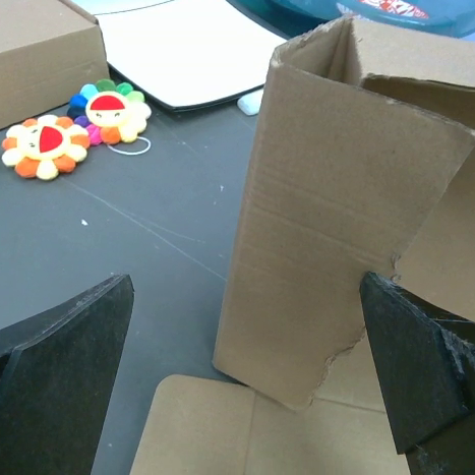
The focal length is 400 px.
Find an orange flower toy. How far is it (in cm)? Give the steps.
Position in the image: (44, 147)
Edge pixels: (2, 147), (88, 147)
Size in pixels = 88 − 2 = 86 px
Physical size ≈ 6.6 cm
Depth = focal length × physical size / size in pixels = 400 × 6.6 / 86 = 30.7 cm
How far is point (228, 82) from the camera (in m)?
0.416
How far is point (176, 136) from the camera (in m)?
0.373
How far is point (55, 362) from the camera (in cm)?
9.2
